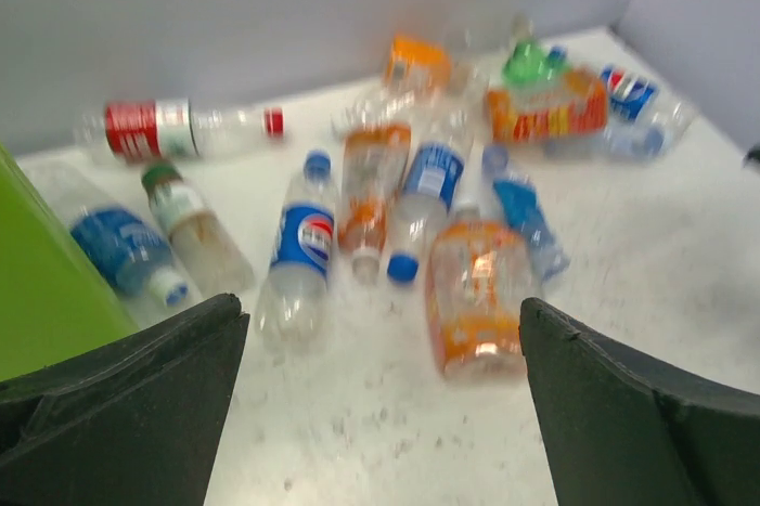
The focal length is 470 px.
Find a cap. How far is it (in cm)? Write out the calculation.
Location: (166, 284)
Edges: (154, 273), (182, 301)
Size in the image = sqrt((182 - 154)^2 + (301 - 273)^2) = 40 px
Physical size ≈ 3.7 cm
Depth = focal length * physical size / size in the image = 470 * 3.7 / 40 = 43.5 cm
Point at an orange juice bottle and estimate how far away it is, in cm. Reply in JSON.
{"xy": [376, 147], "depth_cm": 56.5}
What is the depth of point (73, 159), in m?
0.551
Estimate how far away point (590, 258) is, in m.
0.551
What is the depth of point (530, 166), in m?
0.623
